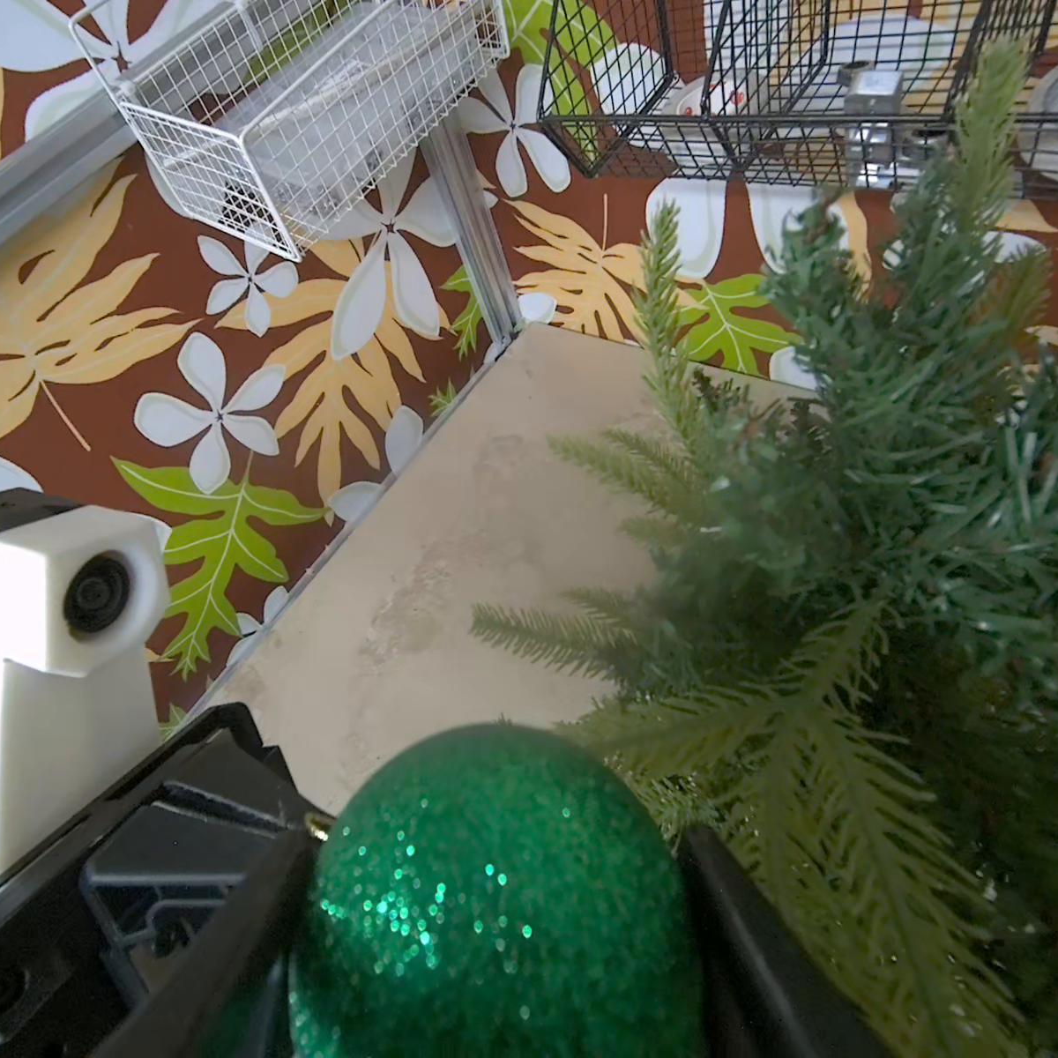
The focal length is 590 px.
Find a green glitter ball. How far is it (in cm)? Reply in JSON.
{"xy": [498, 920], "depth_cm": 6.8}
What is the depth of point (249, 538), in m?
0.663
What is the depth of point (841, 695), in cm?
14.3
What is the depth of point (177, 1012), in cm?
5.7
